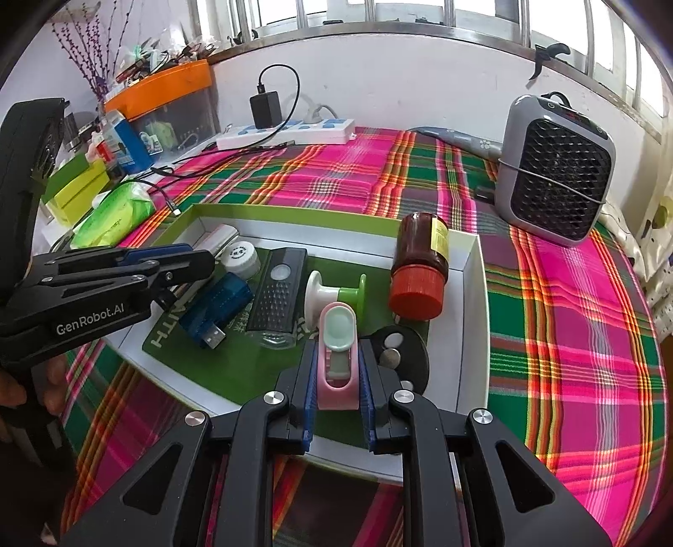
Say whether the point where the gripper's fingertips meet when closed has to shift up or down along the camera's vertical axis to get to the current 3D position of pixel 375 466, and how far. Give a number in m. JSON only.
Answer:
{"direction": "down", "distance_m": 0.051}

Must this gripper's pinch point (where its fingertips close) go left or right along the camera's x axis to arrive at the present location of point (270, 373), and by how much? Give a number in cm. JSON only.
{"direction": "left", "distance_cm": 3.7}

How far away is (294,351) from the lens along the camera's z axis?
14.4cm

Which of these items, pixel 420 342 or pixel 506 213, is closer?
pixel 420 342

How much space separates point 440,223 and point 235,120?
23.91 inches

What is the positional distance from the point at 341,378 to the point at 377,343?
2.7 cm

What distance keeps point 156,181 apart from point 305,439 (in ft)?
1.640

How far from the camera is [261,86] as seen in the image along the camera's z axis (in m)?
0.343

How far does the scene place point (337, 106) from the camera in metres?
0.421

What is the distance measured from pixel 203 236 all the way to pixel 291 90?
15.95 inches

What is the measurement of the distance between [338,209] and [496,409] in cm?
20.5

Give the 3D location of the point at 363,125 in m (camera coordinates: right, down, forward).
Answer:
(0.055, -0.302, 0.432)

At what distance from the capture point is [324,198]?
248 mm

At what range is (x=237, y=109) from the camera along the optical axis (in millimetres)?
488

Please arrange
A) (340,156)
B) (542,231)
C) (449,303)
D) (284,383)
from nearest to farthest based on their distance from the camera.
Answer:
1. (284,383)
2. (449,303)
3. (542,231)
4. (340,156)

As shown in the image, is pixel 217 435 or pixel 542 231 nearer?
pixel 217 435

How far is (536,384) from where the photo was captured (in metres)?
0.112

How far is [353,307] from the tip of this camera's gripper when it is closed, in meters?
0.026

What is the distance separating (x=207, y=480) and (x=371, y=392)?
61 mm

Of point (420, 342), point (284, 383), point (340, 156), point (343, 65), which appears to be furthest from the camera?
point (343, 65)

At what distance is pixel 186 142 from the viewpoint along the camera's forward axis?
0.461 meters

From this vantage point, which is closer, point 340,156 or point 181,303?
point 181,303

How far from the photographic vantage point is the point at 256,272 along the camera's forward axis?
0.599 feet

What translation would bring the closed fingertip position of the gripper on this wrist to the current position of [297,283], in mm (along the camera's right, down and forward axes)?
(-23, -36, 21)

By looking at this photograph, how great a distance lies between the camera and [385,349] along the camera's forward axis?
11.8 cm

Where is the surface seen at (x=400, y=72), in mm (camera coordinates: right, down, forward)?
(114, -366, 330)

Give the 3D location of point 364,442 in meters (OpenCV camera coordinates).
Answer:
(0.014, 0.078, 0.108)
